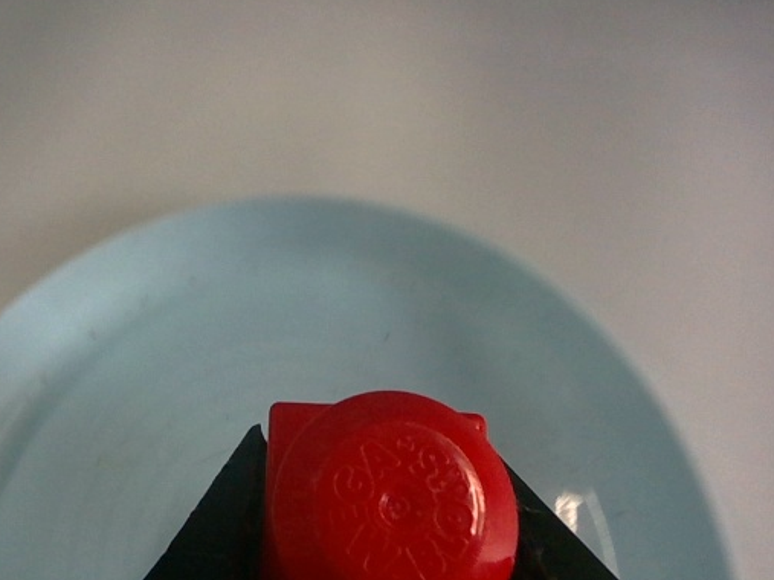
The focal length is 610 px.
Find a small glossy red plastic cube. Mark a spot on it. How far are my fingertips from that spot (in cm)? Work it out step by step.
Where the fingertips would meet: pixel (360, 448), depth: about 10.1 cm
Small glossy red plastic cube: pixel (391, 515), depth: about 6.8 cm
Ahead = object depth - fingertip depth = 6.8 - 10.1 = -3.3 cm
Right of the fingertips: about 0.1 cm
Down from the fingertips: about 0.0 cm
Total distance = sqrt(ahead^2 + right^2 + down^2) = sqrt((-3.3)^2 + 0.1^2 + 0.0^2) = 3.3 cm
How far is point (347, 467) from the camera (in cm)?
7.1
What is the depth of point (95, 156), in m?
0.226
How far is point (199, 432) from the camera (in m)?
0.166
